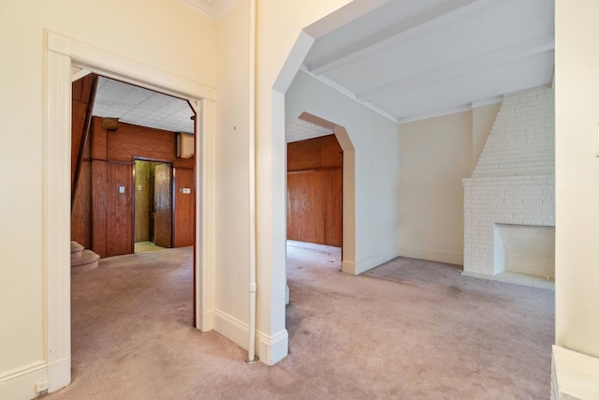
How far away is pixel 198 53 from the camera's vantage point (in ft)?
7.82

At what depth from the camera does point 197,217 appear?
2.44 m

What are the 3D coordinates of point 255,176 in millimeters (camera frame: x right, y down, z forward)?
(-341, -184, 2064)

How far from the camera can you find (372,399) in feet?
5.27

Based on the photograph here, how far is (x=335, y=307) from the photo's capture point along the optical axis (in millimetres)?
2986

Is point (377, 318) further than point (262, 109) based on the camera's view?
Yes

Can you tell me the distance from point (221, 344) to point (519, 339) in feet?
8.52

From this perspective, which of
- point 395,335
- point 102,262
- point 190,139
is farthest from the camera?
point 190,139

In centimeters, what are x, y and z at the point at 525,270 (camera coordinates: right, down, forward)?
(361, 112, 420)

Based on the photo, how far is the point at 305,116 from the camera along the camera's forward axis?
3.57 m

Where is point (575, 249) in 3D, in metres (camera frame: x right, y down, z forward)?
(0.93, 0.17, 0.89)

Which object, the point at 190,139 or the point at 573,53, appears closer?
the point at 573,53

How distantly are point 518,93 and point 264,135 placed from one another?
4.33 metres

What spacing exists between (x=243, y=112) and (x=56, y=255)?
158 cm

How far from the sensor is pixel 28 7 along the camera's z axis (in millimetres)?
1572

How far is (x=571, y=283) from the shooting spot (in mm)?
894

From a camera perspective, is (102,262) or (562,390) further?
(102,262)

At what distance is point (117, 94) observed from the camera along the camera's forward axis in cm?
410

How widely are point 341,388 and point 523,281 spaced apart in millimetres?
3695

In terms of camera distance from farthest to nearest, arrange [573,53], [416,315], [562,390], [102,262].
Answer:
1. [102,262]
2. [416,315]
3. [573,53]
4. [562,390]

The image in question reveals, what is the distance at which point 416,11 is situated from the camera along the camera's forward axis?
2.32 meters

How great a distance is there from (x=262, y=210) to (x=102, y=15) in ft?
5.84

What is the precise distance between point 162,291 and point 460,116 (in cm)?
570
